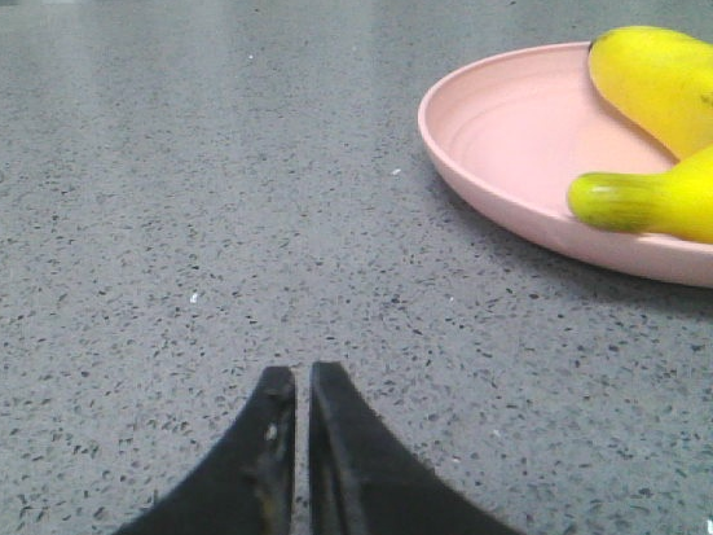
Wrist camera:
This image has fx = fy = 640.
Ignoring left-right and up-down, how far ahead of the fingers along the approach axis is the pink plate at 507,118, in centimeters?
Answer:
21.9 centimeters.
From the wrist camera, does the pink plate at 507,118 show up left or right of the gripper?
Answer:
Right.
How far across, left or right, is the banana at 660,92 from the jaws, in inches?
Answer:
5.9 inches to the right.
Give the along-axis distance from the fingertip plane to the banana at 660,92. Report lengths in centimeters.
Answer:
17.2 centimeters.
